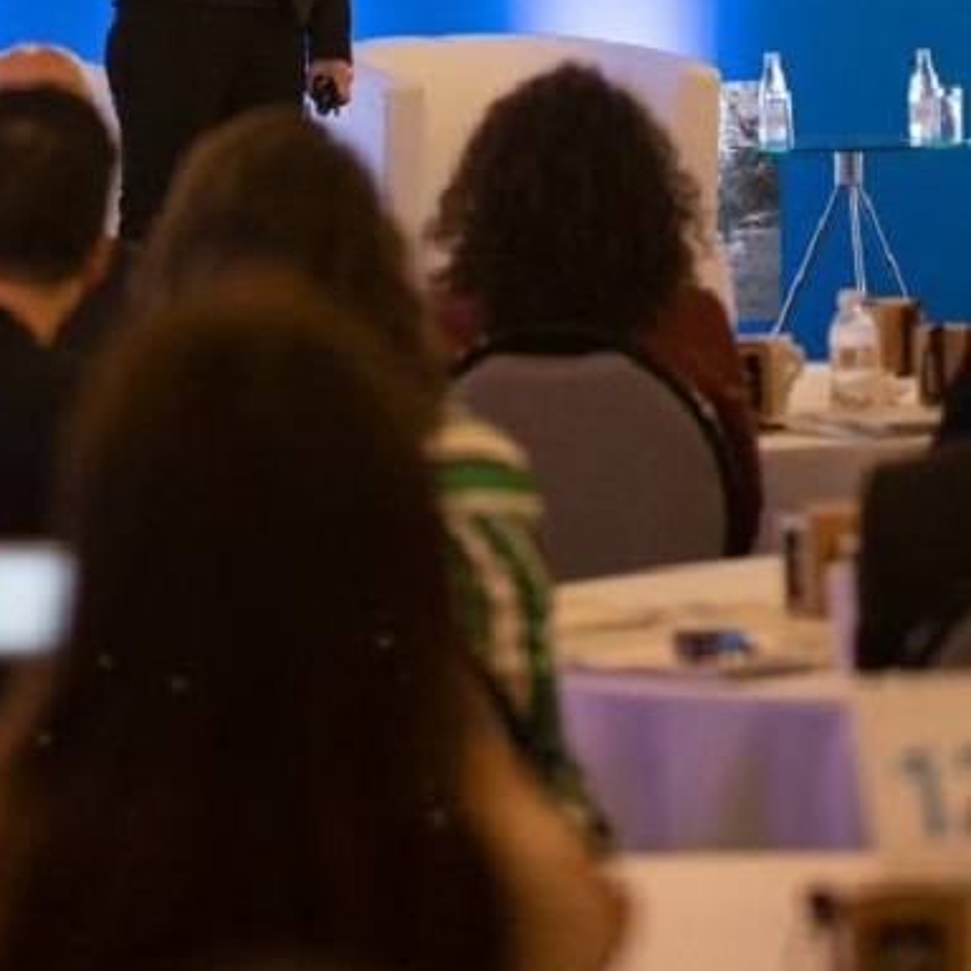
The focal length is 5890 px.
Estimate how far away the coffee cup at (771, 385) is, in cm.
905.7
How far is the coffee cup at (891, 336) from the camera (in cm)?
956.9
